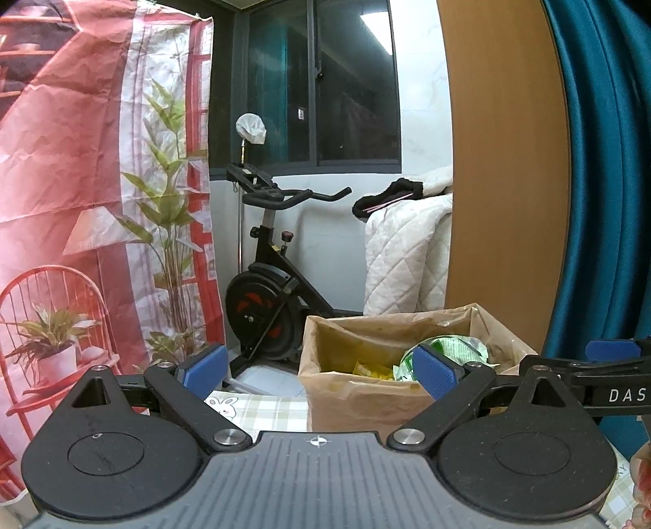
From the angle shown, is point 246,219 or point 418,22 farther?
point 246,219

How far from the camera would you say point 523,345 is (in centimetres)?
34.9

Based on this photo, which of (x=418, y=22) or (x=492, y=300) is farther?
(x=418, y=22)

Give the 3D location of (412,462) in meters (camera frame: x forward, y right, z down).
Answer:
(0.051, 0.018, 0.038)

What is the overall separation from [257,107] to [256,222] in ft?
2.579

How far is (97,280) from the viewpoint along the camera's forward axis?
74.6cm

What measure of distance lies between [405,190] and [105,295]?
3.514ft

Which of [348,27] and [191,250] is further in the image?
[348,27]

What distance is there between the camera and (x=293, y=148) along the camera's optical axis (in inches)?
66.52

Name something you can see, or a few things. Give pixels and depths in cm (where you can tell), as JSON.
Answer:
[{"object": "teal curtain", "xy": [602, 162]}, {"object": "checked tablecloth", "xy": [268, 410], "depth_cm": 57.7}, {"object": "exercise bike", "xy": [268, 285], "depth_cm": 138.3}, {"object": "printed backdrop", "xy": [81, 183], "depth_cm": 64.8}]

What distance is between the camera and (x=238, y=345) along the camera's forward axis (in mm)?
1655

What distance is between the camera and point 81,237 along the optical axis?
2.220ft

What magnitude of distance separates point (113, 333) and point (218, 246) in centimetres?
90.4

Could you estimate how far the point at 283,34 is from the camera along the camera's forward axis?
1535mm

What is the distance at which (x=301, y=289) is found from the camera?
135.5 centimetres

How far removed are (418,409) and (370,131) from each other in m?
1.459

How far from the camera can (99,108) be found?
63.5cm

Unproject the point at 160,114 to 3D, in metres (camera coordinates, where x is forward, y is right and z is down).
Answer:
(0.842, -0.558, -0.552)
